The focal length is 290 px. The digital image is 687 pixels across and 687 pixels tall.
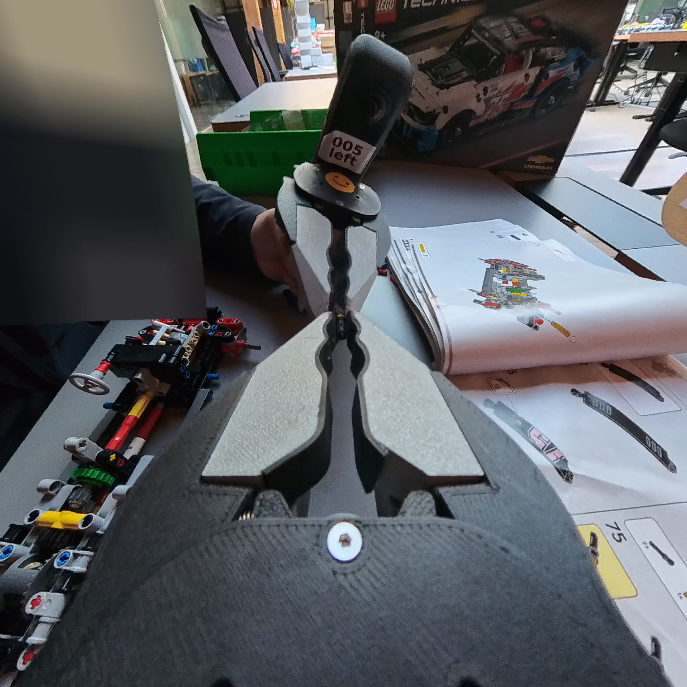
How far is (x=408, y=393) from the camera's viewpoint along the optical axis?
0.087m

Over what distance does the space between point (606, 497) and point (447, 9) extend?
2.312 feet

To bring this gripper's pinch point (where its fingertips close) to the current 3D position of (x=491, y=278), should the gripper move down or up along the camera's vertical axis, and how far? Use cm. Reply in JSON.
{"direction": "up", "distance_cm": 5.1}

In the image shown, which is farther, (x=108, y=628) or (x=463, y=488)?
(x=463, y=488)

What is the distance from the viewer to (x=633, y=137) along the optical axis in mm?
3133

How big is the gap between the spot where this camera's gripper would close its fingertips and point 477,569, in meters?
0.120

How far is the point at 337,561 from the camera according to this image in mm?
48

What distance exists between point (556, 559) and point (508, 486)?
0.014 metres

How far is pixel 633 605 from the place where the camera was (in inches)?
5.32

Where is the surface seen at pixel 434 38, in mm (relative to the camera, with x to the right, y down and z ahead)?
(159, -530, 501)

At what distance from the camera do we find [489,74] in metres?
0.498

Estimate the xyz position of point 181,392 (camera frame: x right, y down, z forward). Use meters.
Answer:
(-0.128, 0.039, 0.227)

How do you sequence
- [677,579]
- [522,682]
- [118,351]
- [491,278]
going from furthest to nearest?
[491,278]
[118,351]
[677,579]
[522,682]

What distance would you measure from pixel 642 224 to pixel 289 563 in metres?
0.575

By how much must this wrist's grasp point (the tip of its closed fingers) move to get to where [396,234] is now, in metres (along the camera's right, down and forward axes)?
(0.074, -0.136, 0.246)

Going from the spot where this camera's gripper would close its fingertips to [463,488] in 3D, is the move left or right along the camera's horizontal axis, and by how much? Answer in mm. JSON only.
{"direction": "right", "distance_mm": 27}

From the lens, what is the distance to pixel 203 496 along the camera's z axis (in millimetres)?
60

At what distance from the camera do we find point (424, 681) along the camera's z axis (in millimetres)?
37

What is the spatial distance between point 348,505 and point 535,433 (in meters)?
0.134

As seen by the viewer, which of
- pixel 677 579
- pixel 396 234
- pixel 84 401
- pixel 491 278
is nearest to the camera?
pixel 677 579

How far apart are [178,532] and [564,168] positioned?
77.9 centimetres

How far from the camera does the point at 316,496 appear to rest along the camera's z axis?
7.11 inches

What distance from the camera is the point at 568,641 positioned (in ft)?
0.130

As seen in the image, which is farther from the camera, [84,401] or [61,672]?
[84,401]

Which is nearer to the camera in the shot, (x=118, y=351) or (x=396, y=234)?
(x=118, y=351)

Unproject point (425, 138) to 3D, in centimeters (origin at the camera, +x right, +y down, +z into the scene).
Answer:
(17.2, -43.0, 60.4)

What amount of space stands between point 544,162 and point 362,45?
1.759 ft
